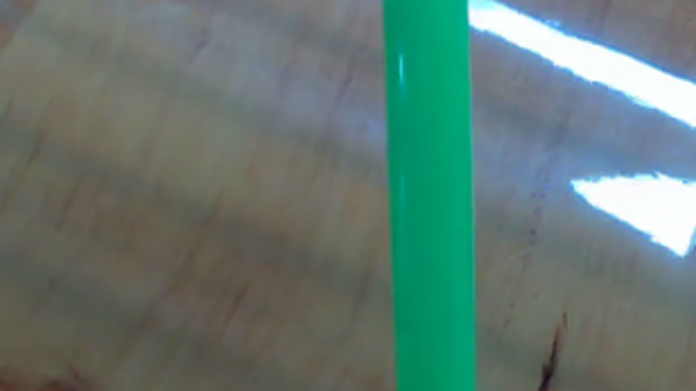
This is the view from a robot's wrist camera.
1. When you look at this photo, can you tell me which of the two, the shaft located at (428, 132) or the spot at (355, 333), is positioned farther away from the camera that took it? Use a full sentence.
Of the shaft located at (428, 132) and the spot at (355, 333), the one farther from the camera is the spot at (355, 333).
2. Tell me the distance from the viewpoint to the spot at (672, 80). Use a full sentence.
The camera is separated from the spot at (672, 80) by 36.2 cm.
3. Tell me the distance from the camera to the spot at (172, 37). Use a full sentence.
The camera is separated from the spot at (172, 37) by 37.3 cm.
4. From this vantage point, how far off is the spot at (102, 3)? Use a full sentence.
In camera coordinates, the spot at (102, 3) has a depth of 37.9 cm.
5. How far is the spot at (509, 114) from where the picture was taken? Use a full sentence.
Looking through the camera, the spot at (509, 114) is about 35.9 cm away.
